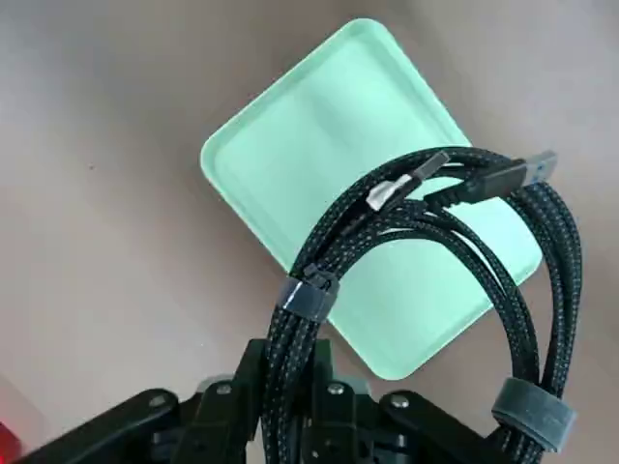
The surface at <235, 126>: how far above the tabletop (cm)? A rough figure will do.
0 cm
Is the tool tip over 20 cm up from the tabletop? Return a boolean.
True
